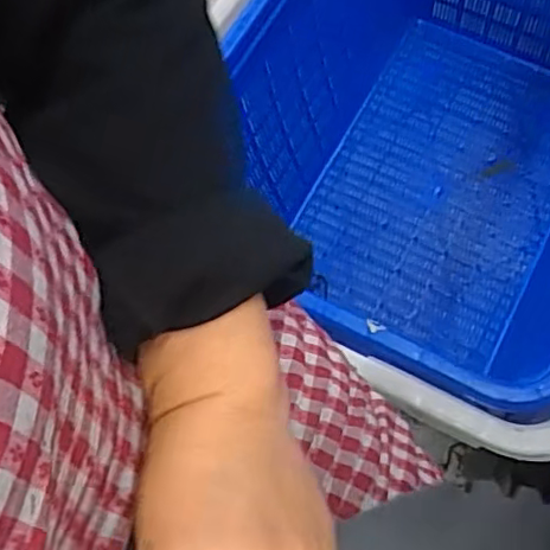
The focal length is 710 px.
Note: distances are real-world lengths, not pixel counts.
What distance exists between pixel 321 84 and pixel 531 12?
1.287 ft

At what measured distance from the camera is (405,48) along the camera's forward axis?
1256 mm

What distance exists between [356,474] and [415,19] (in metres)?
1.055

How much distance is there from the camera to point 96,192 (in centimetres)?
29.9

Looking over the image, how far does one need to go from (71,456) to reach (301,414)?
0.580ft

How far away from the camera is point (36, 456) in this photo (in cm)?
19.4

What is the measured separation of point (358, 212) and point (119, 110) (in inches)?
35.06

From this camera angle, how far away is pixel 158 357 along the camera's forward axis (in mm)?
314

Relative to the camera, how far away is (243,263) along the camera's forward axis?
315 mm

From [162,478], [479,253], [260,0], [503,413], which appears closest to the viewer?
[162,478]

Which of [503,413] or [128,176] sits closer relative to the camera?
[128,176]

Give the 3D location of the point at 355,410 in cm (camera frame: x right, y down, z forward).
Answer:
(4.8, 8.1, 42.3)

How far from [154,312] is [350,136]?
3.139 ft

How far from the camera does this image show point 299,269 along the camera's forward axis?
34.8 cm

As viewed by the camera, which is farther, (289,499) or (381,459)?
(381,459)

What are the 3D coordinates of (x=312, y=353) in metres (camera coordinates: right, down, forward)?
(0.024, 0.048, 0.436)

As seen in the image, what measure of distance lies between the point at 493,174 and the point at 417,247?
0.188 m

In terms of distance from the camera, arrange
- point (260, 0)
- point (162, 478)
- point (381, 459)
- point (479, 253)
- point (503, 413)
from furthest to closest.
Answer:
point (479, 253) → point (260, 0) → point (503, 413) → point (381, 459) → point (162, 478)

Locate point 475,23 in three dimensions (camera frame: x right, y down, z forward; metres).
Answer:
(0.358, -0.449, 1.231)

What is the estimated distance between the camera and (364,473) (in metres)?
0.392

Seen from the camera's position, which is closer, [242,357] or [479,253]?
[242,357]

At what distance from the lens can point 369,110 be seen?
48.22 inches

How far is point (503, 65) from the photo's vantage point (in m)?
1.231
